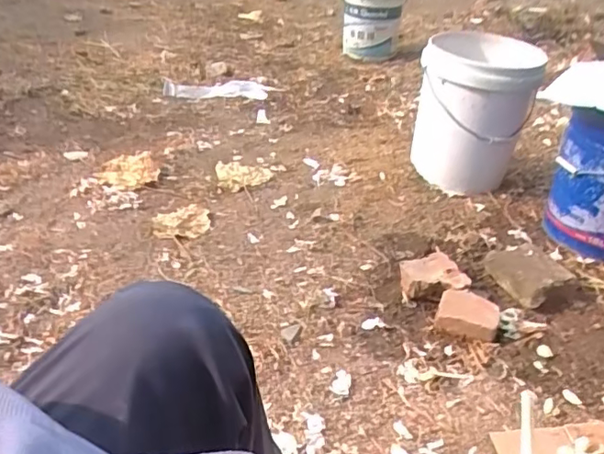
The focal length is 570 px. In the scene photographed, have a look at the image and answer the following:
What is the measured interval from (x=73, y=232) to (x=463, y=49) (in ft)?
3.675

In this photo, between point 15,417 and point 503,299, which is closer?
point 15,417

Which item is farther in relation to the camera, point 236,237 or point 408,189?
point 408,189

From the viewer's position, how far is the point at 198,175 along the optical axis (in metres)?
1.662

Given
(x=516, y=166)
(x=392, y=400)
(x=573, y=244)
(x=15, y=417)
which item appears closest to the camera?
(x=15, y=417)

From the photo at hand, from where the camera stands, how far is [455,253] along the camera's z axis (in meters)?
1.368

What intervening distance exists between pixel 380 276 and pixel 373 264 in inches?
1.90

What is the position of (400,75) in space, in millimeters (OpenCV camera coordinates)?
(443, -678, 2570)

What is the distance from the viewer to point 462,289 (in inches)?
46.19

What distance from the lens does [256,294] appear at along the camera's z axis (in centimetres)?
116.6

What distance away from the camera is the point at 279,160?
1.770m

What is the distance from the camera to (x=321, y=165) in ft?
5.721

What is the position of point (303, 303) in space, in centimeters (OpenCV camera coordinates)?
(0.3, 15.5, 115.5)

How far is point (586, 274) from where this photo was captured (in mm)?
1344

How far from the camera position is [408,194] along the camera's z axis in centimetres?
159.5

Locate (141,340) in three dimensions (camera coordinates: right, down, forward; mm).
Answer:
(-95, 67, 340)

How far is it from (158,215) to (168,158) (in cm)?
28.2

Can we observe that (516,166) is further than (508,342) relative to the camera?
Yes

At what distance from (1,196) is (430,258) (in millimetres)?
1112

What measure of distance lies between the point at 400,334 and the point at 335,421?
0.261 metres

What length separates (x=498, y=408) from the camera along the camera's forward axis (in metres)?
0.960

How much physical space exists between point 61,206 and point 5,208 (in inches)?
5.56

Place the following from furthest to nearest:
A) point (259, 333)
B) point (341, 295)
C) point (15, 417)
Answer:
point (341, 295)
point (259, 333)
point (15, 417)
